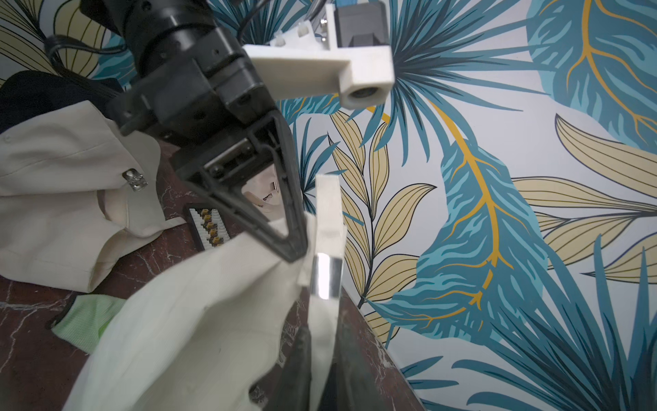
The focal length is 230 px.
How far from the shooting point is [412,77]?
569 millimetres

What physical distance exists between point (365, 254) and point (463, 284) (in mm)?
236

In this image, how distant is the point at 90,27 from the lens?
45.6cm

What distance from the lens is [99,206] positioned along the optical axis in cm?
32.9

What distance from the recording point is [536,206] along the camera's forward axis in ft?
1.48

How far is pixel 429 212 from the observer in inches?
21.73

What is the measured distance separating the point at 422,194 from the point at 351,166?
0.20 metres

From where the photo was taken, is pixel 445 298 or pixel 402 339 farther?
pixel 402 339

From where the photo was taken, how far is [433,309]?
1.798ft

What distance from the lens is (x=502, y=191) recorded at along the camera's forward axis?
0.48 meters

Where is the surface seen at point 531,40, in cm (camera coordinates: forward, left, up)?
(45.0, -40.9, 29.5)

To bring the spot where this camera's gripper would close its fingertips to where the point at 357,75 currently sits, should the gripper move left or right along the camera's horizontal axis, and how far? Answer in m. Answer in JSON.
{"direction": "right", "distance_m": 0.019}

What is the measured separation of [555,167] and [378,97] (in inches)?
19.44

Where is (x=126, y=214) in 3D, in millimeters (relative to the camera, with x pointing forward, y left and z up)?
(357, 306, -18)

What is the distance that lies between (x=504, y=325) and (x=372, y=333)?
283 millimetres

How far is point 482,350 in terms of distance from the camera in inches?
19.58

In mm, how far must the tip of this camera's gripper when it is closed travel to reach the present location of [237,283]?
59

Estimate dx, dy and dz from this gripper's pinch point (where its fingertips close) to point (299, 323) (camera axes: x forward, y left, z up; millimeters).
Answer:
(370, 48, -178)

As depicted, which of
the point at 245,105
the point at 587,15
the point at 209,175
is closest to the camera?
the point at 245,105

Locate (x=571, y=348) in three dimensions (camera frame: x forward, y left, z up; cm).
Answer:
(42.5, -46.0, -25.1)

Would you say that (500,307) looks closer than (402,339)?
Yes

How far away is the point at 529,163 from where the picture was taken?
1.495ft

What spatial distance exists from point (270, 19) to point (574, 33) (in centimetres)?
67.6

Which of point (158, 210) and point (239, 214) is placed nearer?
point (239, 214)

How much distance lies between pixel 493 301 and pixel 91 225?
70.7 cm

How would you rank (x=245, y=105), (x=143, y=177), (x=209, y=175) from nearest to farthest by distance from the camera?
(x=245, y=105)
(x=209, y=175)
(x=143, y=177)

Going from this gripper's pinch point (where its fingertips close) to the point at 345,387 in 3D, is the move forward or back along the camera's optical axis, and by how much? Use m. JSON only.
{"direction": "back", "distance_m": 0.031}
